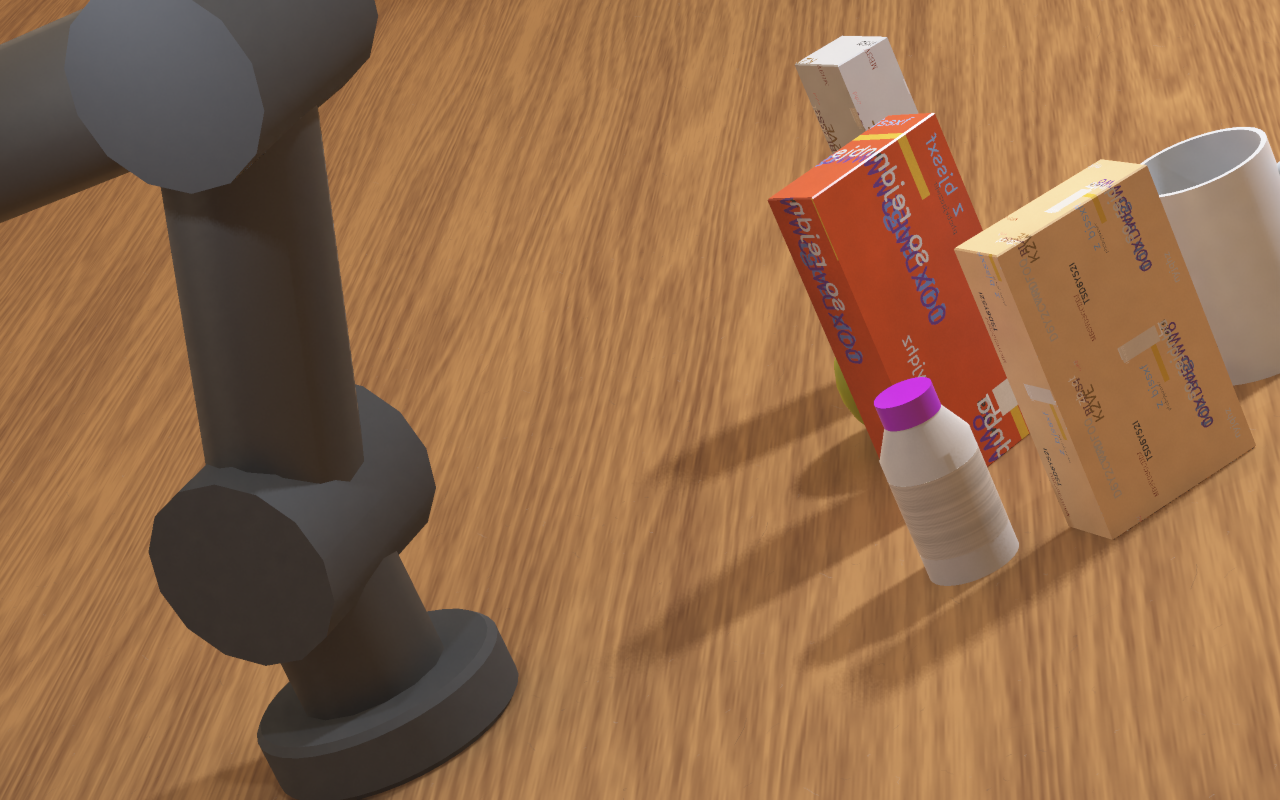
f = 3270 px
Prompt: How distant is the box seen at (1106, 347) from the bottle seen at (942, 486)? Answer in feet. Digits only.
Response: 0.3

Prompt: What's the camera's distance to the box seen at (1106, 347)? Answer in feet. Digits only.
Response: 5.1

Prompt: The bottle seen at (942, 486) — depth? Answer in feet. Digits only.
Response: 5.2

